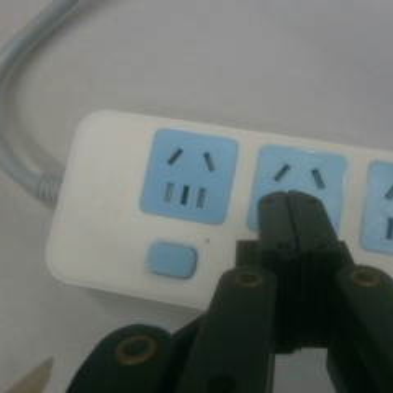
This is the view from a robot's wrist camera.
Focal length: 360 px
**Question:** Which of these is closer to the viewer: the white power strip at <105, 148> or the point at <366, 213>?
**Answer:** The point at <366, 213>

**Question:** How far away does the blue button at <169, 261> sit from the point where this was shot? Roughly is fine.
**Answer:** 0.13 m

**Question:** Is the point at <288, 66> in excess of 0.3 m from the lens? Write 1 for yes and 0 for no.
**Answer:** 0

